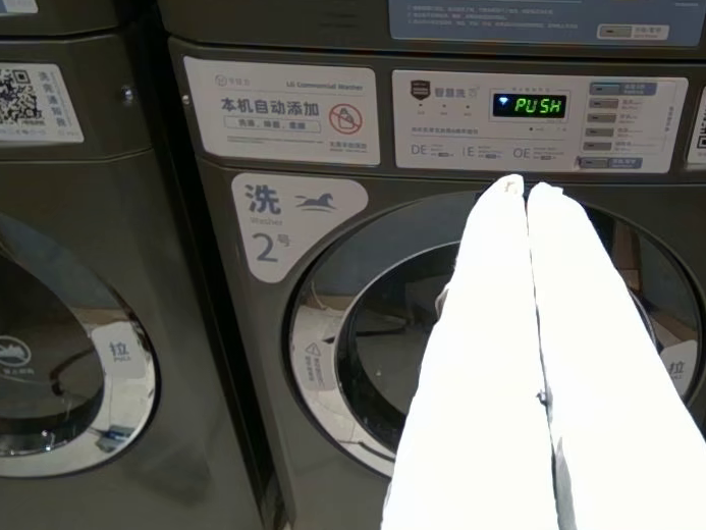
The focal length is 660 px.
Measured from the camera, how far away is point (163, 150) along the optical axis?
784 millimetres

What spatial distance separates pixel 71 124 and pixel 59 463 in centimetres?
58.9

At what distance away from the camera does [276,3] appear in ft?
1.99

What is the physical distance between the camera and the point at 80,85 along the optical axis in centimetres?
71.1

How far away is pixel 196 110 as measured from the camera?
0.70 metres

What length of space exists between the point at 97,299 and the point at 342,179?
1.242 feet

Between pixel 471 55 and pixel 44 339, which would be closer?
pixel 471 55

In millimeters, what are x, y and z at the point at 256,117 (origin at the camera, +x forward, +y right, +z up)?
(684, -93, 147)

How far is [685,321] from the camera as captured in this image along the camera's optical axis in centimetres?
76.8

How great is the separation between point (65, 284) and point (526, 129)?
1.946ft

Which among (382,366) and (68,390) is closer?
(382,366)

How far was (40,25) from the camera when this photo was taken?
0.67 meters

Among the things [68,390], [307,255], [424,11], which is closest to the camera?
[424,11]

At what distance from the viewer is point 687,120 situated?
60.4 centimetres

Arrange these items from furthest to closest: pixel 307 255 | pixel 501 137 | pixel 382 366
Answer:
pixel 382 366 > pixel 307 255 > pixel 501 137

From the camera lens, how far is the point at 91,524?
122.0 cm

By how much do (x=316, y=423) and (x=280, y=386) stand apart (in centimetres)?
7.8

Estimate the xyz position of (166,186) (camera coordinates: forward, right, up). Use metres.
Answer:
(0.808, -0.209, 0.091)

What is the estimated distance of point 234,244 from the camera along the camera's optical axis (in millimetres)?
797

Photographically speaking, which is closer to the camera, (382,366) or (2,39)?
(2,39)

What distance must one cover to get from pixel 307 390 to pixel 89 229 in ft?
1.10

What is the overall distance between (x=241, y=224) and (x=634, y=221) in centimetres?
43.3

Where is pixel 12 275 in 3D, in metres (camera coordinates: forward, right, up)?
(0.893, -0.410, -0.012)
